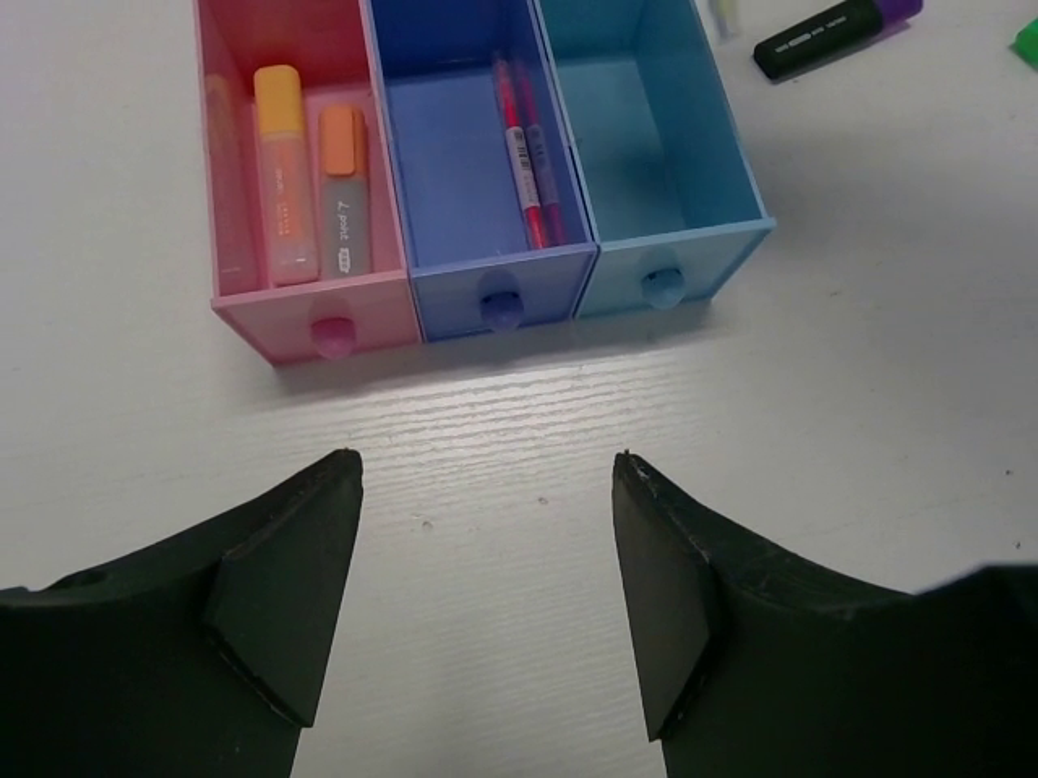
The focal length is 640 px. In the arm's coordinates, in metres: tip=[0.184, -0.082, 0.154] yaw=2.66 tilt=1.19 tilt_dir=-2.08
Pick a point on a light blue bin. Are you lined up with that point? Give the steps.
Light blue bin: pixel (672, 198)
Going straight down, the gripper lands at: (470, 527)
Offset right in the image ≈ 0.103 m
Offset up in the image ≈ 0.172 m
Image right, in the arm's axes = (cos(yaw), sin(yaw)) = (cos(2.66), sin(2.66)) = (-0.886, 0.463)
Image up, in the arm's axes = (-sin(yaw), cos(yaw)) = (-0.463, -0.886)
Move = offset right × image right + offset up × image up = 0.103 × (-0.886, 0.463) + 0.172 × (-0.463, -0.886) = (-0.171, -0.105) m
Target = tip + move = (0.184, -0.082) + (-0.171, -0.105) = (0.013, -0.187) m
Distance to move = √((-0.171)² + (-0.105)²) = 0.201 m
Lined up (within 0.02 m)? 0.201 ≥ 0.02, so no
